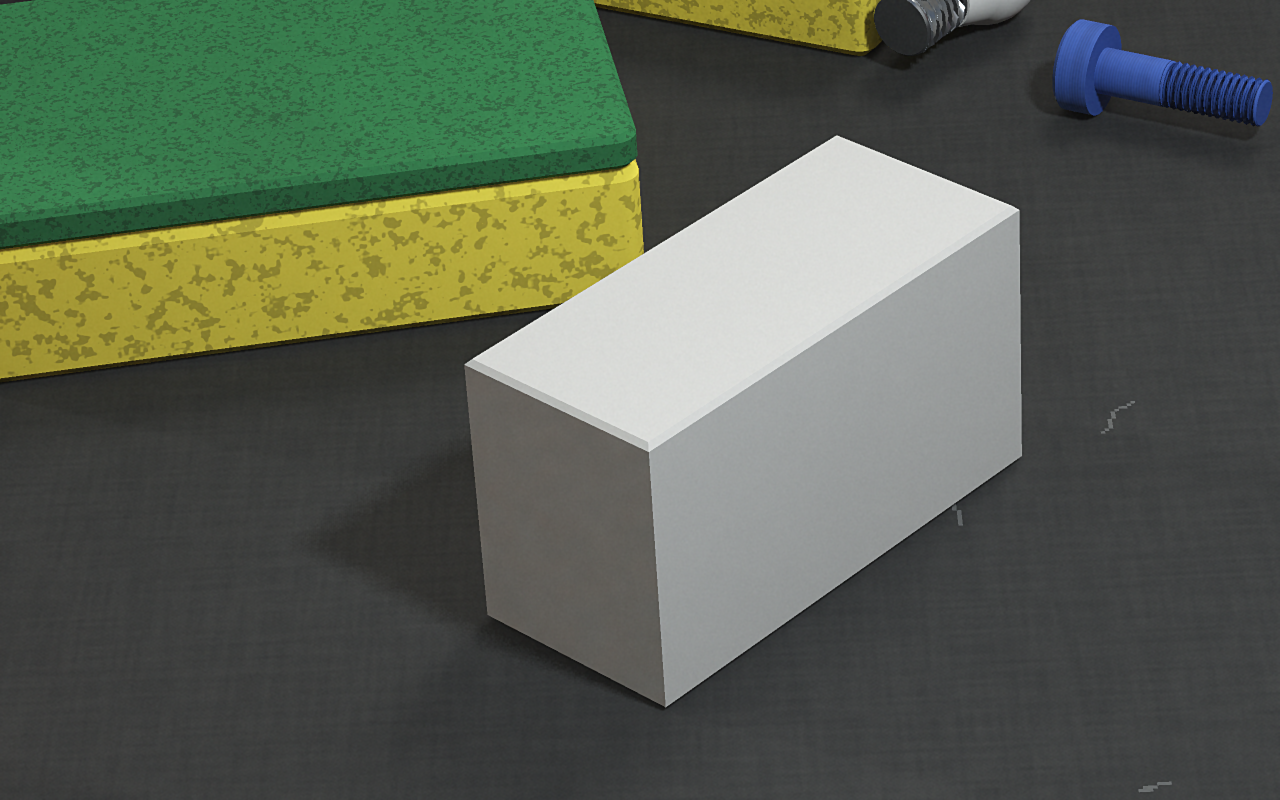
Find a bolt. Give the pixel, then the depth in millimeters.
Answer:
[1148, 79], 723 millimeters

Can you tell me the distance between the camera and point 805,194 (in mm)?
632

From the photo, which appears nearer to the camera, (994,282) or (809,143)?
(994,282)

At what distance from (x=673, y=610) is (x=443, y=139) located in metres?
0.112

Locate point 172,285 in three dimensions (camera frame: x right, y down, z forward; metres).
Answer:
(-0.072, -0.018, 0.677)

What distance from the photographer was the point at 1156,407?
660mm

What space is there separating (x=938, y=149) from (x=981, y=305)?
103 mm

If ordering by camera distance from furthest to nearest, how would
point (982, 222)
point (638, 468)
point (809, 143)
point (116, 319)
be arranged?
point (809, 143) > point (116, 319) > point (982, 222) > point (638, 468)

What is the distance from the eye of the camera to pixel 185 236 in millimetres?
673

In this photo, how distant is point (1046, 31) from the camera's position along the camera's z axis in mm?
759

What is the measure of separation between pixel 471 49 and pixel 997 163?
0.294 ft

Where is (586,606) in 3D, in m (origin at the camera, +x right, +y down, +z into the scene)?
(-0.007, 0.028, 0.607)

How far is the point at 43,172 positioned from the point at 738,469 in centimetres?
13.9

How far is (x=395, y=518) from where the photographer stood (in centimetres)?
64.7

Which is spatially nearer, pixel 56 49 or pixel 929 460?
pixel 929 460

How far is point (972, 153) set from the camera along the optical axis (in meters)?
0.726

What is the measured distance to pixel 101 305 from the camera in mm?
677

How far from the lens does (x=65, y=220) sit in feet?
2.192
